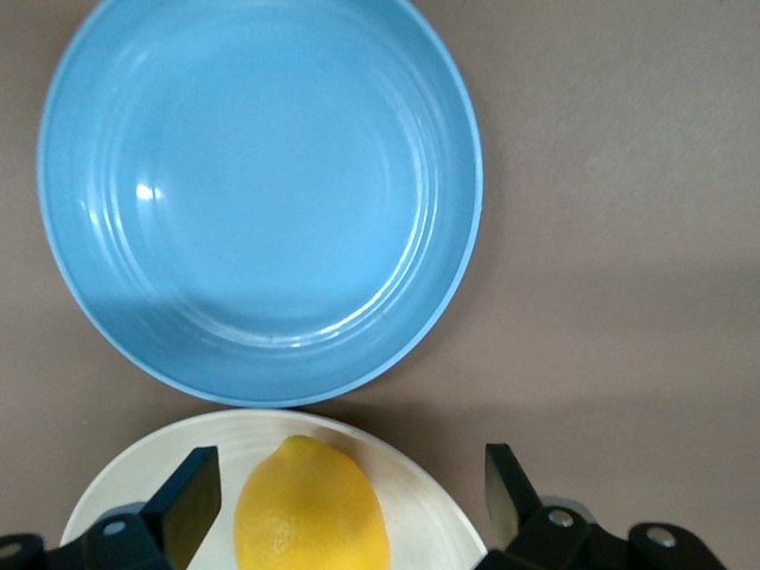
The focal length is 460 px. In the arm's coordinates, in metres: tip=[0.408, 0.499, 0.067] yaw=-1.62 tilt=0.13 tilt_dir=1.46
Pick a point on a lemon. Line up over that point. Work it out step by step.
Lemon: at (311, 507)
Going straight down, the gripper lands at: (376, 392)
Offset right in the picture ≈ -0.020 m
Offset up in the picture ≈ -0.029 m
Picture right, in the arm's axes = (cos(yaw), sin(yaw)) = (cos(-1.62), sin(-1.62)) = (-0.049, -0.999)
Picture up, in the arm's axes = (-sin(yaw), cos(yaw)) = (0.999, -0.049)
Move = offset right * picture right + offset up * picture up = -0.020 * (-0.049, -0.999) + (-0.029) * (0.999, -0.049) = (-0.028, 0.021) m
Target = tip + move = (0.408, 0.499) + (-0.028, 0.021) = (0.380, 0.520) m
Distance to move = sqrt((-0.028)^2 + 0.021^2) = 0.035 m
Lined up before moving (within 0.02 m)? 0.035 >= 0.02, so no
